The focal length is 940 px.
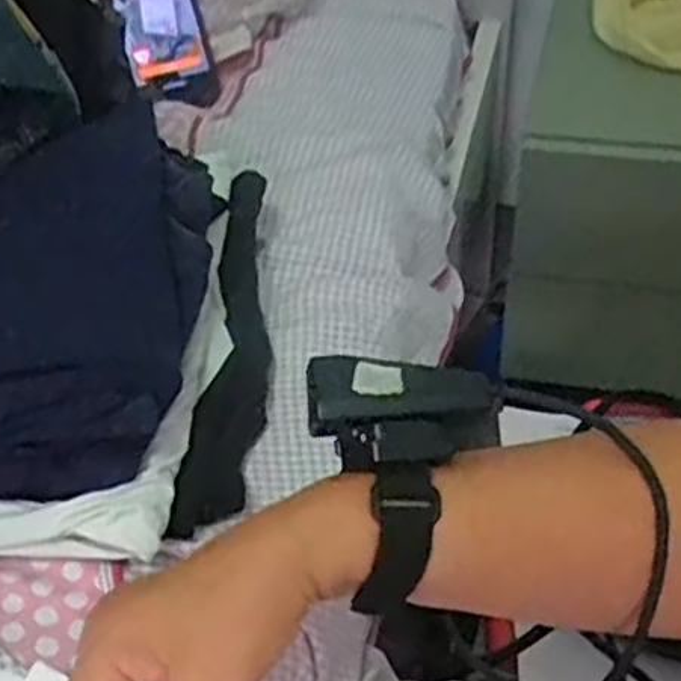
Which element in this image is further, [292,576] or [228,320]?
[228,320]

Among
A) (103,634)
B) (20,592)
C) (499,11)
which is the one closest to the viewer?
(103,634)

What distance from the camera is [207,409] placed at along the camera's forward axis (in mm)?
481

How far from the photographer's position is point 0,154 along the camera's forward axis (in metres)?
0.505

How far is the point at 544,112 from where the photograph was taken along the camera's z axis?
97.9 cm

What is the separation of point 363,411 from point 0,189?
0.875ft

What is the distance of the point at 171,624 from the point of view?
32.0cm

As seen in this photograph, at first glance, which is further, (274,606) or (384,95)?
(384,95)

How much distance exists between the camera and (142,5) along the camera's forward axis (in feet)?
2.323

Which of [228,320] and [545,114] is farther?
[545,114]

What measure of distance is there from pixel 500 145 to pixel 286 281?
53.9 centimetres

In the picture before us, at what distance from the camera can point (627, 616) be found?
376 millimetres

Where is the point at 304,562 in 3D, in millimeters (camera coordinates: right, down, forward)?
(-13, 81, 338)

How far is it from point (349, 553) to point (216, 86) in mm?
493

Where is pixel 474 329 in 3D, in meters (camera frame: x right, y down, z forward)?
(0.179, -0.013, 1.248)

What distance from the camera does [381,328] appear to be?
0.580 metres

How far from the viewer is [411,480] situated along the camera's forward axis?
354 mm

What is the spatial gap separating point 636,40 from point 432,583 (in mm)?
611

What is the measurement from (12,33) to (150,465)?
250mm

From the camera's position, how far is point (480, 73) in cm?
92.3

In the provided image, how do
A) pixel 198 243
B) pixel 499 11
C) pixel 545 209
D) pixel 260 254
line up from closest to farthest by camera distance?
1. pixel 198 243
2. pixel 260 254
3. pixel 545 209
4. pixel 499 11

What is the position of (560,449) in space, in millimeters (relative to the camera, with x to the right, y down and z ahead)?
(87, 43, 367)

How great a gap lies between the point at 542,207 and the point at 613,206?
0.064m
